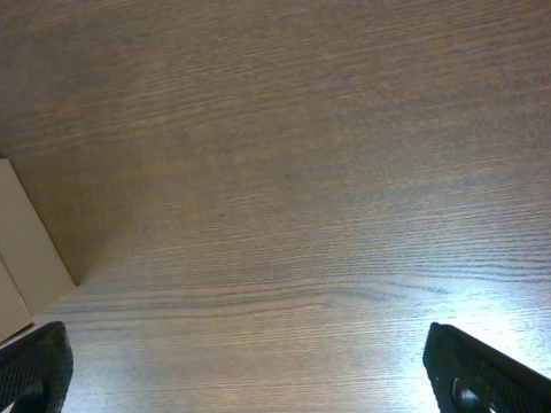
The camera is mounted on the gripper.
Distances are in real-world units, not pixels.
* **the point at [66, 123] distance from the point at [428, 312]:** 347 millimeters
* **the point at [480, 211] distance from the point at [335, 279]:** 124 millimeters
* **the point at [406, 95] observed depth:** 288 millimeters
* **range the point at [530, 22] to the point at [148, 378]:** 428 millimeters
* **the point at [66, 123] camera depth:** 311 millimeters
